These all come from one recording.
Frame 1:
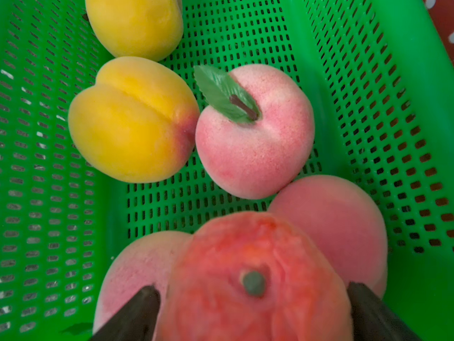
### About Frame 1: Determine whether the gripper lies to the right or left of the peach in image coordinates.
Left

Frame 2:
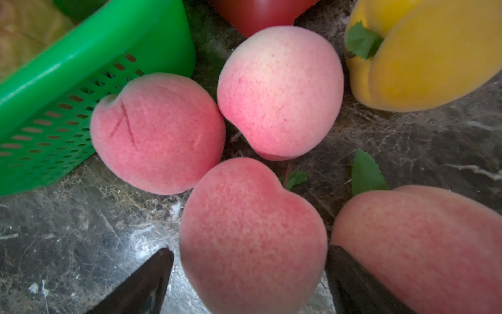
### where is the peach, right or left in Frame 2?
Left

